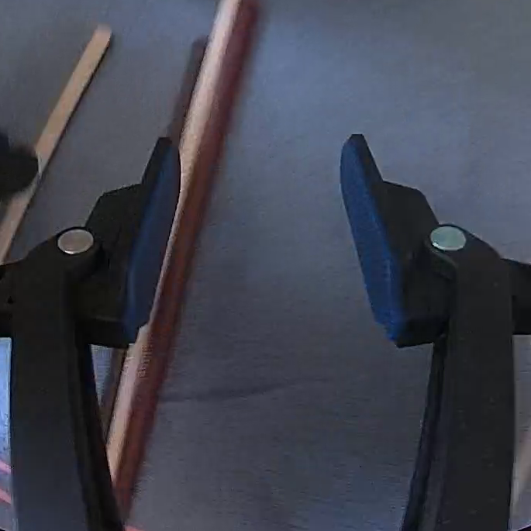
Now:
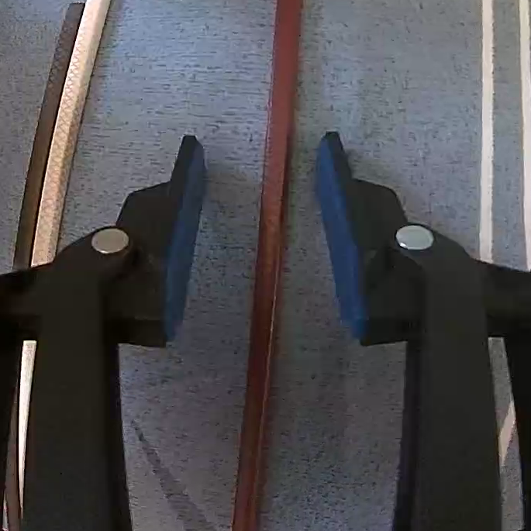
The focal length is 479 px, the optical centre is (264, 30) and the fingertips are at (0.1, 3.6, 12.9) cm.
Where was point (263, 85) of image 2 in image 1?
[376, 127]
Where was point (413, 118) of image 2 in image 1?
[505, 160]
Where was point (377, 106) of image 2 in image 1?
[475, 148]
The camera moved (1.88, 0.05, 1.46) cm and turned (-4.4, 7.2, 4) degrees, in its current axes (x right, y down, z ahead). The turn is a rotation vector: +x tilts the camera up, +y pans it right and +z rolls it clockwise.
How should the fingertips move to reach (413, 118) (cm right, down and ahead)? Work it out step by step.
Match in image 1: (505, 160)
Lens distortion: too large to triangulate
Estimated depth ≈ 12.4 cm
Right of the camera ≈ 4.0 cm
Down from the camera ≈ 2.4 cm
Offset = (right, down, depth) - fingertips = (4.0, 2.4, 12.4) - (0.1, 3.6, 12.9) = (3.9, -1.2, -0.5) cm
Would closing now pinch that exact spot? maybe
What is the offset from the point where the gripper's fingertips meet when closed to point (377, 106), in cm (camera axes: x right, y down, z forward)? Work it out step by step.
Match in image 1: (475, 148)
Lens distortion: too large to triangulate
Estimated depth ≈ 12.7 cm
Right of the camera = (x - centre x) · depth / focal length = (377 - 264) · 12.7 / 479 = 3.0 cm
Down from the camera = (y - centre y) · depth / focal length = (106 - 30) · 12.7 / 479 = 2.0 cm
Offset = (right, down, depth) - fingertips = (3.0, 2.0, 12.7) - (0.1, 3.6, 12.9) = (2.9, -1.6, -0.2) cm
Would closing now pinch that exact spot? maybe
